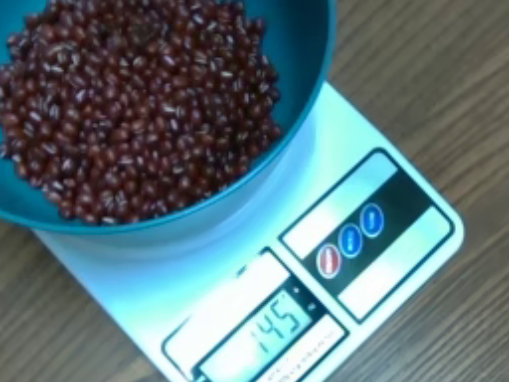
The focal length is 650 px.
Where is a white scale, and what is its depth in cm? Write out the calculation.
Pixel: (249, 305)
Opposite edges: (140, 346), (376, 129)
Span in pixels = √((376 − 140)² + (346 − 129)²) = 321 px
True span ≈ 15.1 cm
Depth = focal length × true span / span in pixels = 650 × 15.1 / 321 = 30.6 cm
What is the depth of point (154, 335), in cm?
29.2
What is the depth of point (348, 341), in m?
0.299
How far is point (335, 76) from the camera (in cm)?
34.4
